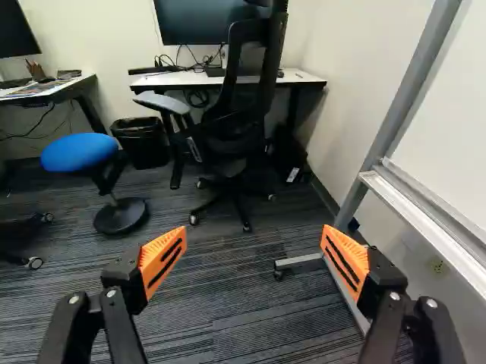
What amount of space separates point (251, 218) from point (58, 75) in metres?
1.73

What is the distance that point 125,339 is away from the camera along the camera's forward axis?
0.263 ft

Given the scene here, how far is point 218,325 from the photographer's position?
2.671ft

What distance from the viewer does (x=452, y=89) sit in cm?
36.0

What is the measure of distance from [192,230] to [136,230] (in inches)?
14.47

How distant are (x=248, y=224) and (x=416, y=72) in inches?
39.53

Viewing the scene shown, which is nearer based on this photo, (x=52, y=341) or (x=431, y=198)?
(x=52, y=341)

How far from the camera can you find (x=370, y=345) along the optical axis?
0.259ft

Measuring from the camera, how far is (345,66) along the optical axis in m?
1.08

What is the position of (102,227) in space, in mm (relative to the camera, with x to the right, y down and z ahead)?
(-916, 235, 1117)

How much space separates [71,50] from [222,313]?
78.06 inches

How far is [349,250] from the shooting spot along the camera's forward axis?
5.37 inches

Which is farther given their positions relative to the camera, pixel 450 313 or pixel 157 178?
pixel 157 178

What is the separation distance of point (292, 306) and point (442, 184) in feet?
2.57

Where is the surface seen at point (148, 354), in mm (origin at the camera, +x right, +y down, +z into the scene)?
(-421, 681, 730)

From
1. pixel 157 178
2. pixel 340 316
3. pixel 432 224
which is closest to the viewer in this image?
pixel 432 224

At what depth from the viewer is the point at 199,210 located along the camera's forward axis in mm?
1258

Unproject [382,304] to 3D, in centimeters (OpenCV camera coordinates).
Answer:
(7.3, 6.3, 9.8)

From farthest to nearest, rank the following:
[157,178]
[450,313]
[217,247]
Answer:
[157,178]
[217,247]
[450,313]

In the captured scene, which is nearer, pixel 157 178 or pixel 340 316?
pixel 340 316

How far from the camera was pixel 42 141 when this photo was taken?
162.2 centimetres

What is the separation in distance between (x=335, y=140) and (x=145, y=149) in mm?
1555

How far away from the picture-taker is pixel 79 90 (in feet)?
3.98
